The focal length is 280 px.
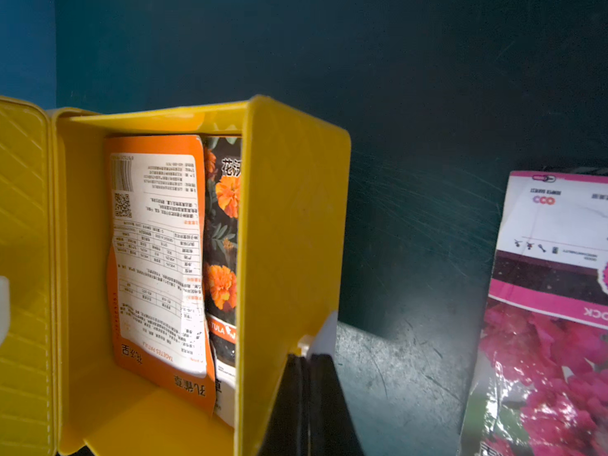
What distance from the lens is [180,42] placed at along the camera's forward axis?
1.002ft

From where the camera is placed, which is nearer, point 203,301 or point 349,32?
point 203,301

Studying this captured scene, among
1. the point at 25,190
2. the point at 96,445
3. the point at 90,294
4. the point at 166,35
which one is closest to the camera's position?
the point at 25,190

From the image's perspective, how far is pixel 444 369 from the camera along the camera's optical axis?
19.6 centimetres

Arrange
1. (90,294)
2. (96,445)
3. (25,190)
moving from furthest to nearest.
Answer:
1. (90,294)
2. (96,445)
3. (25,190)

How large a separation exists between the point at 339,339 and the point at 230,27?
11.46 inches

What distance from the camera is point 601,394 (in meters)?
0.151

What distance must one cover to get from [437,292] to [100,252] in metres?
0.241

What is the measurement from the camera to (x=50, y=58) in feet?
1.586

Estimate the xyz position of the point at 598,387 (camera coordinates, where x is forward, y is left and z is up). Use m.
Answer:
(0.152, -0.154, -0.078)

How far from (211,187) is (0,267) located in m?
0.099

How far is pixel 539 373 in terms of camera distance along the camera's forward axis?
16.3cm

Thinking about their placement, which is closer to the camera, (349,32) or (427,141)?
(427,141)

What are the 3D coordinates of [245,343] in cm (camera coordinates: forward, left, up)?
(8.5, 1.8, -3.3)

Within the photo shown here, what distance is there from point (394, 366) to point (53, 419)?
0.214 meters

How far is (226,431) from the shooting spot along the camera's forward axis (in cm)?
17.6

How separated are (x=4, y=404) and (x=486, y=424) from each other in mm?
264

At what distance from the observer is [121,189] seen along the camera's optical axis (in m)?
0.183

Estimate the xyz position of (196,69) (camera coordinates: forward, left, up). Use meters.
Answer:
(0.296, 0.118, 0.162)

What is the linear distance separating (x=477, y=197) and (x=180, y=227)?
0.185 meters

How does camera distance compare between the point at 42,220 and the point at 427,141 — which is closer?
the point at 42,220

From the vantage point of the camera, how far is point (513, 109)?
0.165 metres

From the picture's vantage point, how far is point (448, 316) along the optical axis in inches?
7.55
